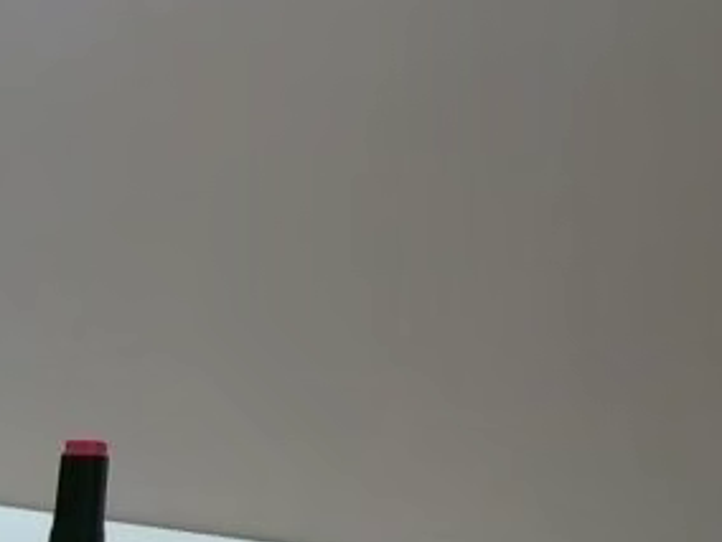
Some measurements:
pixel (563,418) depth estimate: 49.6 centimetres
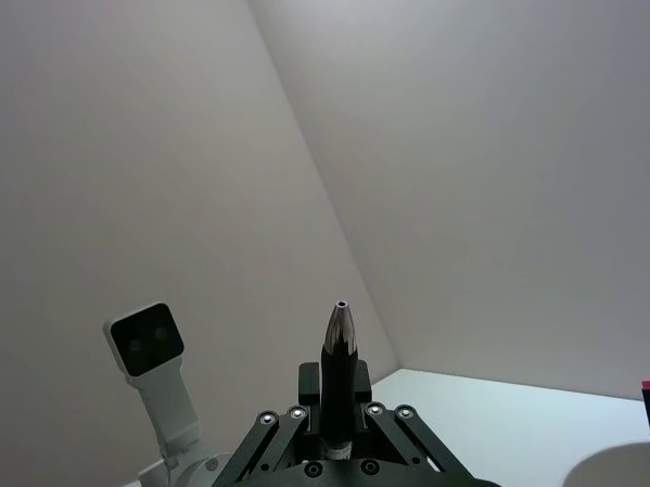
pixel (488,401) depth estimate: 60.7 centimetres
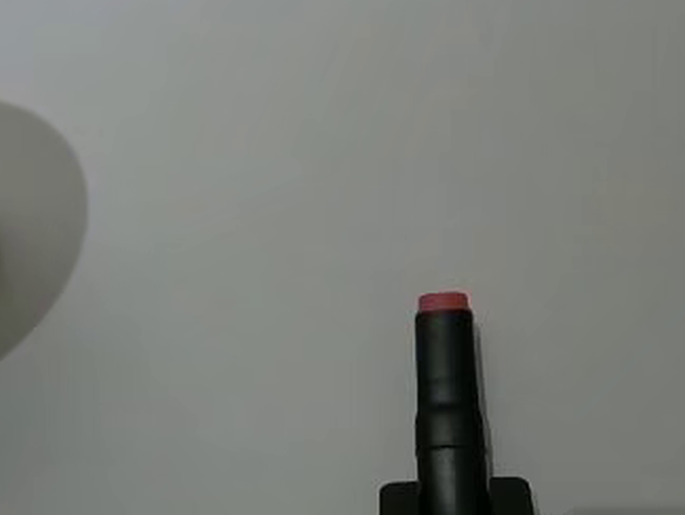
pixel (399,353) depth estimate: 20.6 centimetres
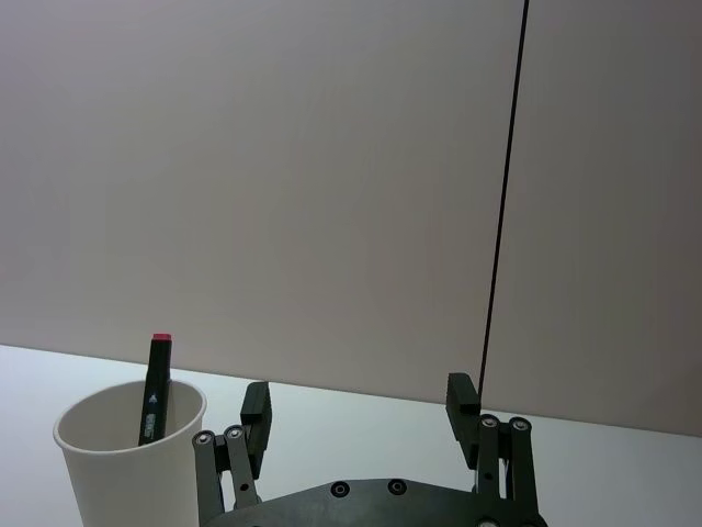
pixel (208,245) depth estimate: 51.7 centimetres
